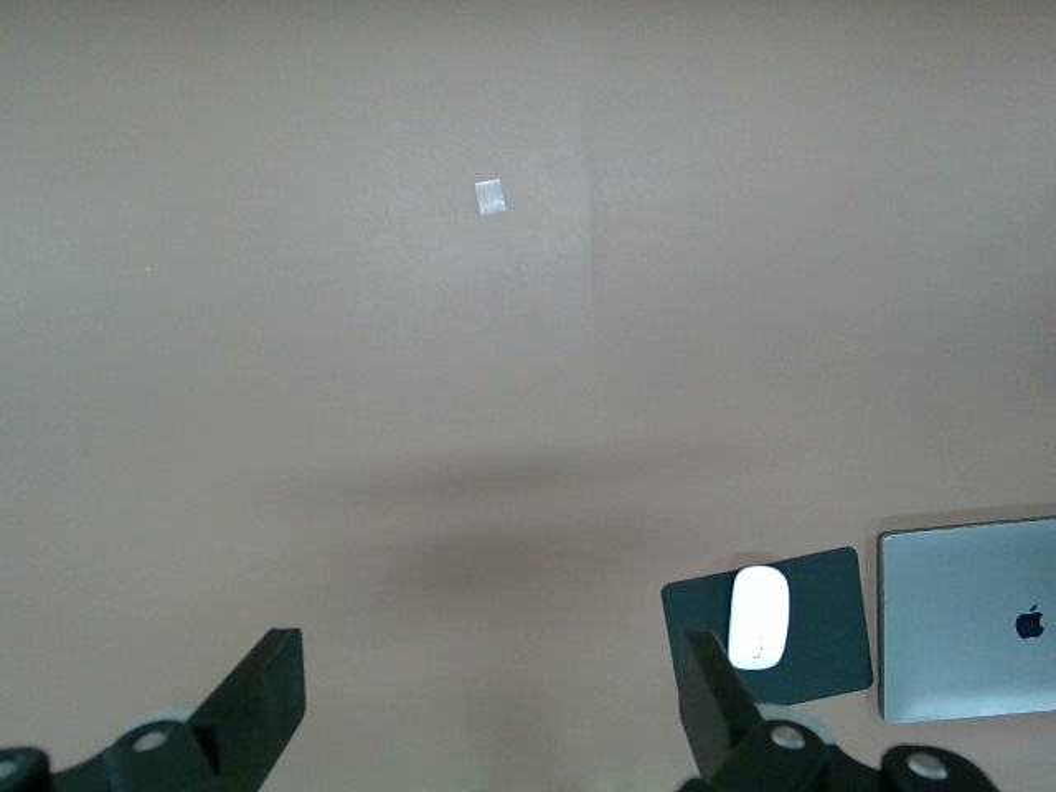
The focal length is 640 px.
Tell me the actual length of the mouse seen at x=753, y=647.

10.8 cm.

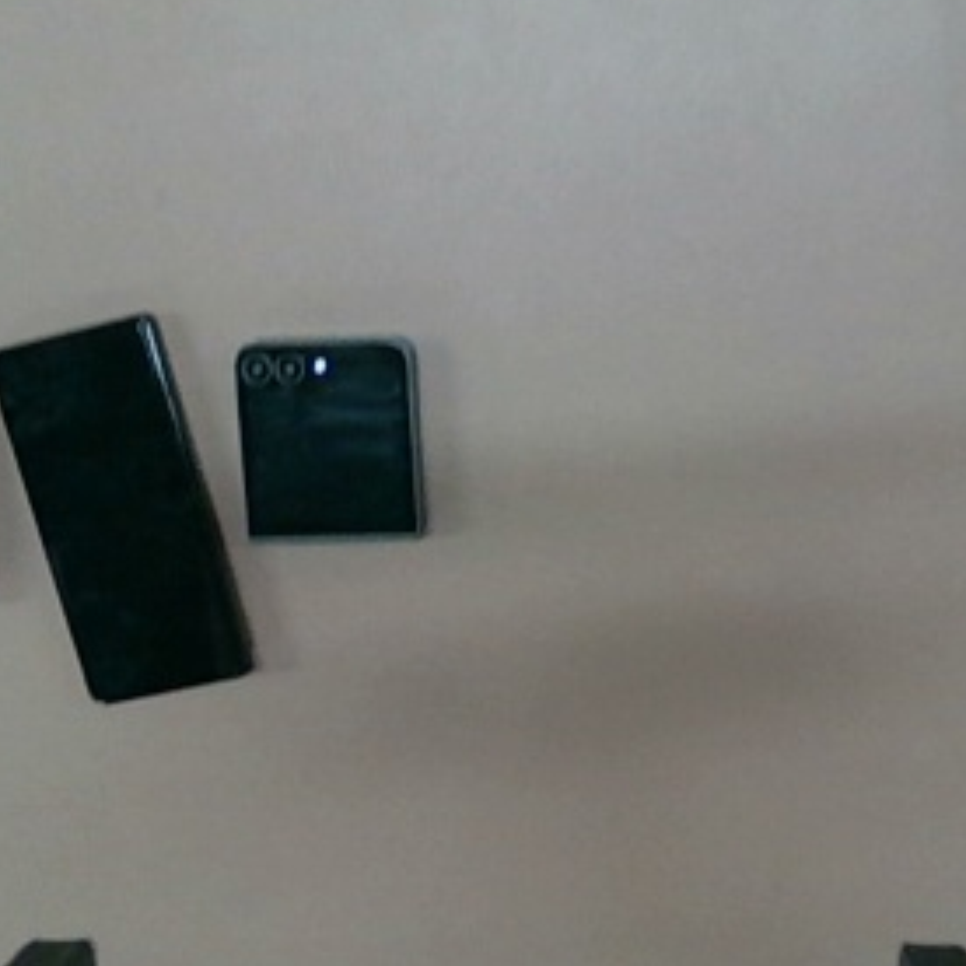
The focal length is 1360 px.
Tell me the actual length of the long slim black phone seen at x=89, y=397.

15.7 cm.

